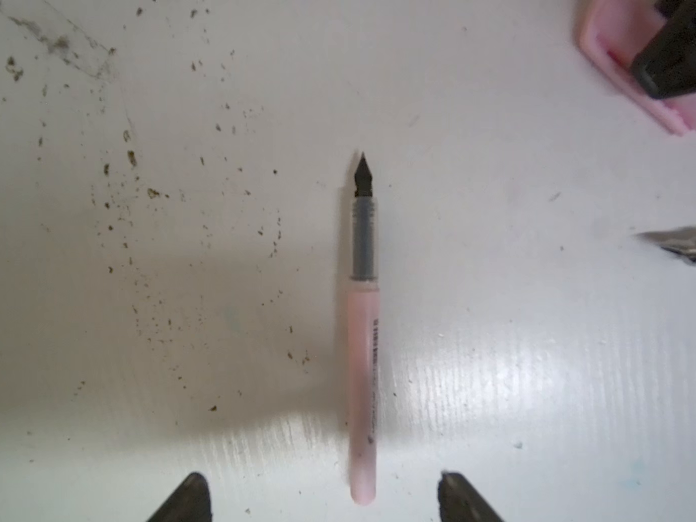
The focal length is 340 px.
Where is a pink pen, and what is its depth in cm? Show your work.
Location: (363, 294)
Edges: (363, 154), (363, 505)
Span in pixels = 505 − 154 = 351 px
Actual span ≈ 13.0 cm
Depth = focal length × actual span ÷ span in pixels = 340 × 13.0 ÷ 351 = 12.6 cm
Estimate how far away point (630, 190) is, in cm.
12.1
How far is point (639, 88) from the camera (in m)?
0.11
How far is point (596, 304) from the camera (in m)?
0.13
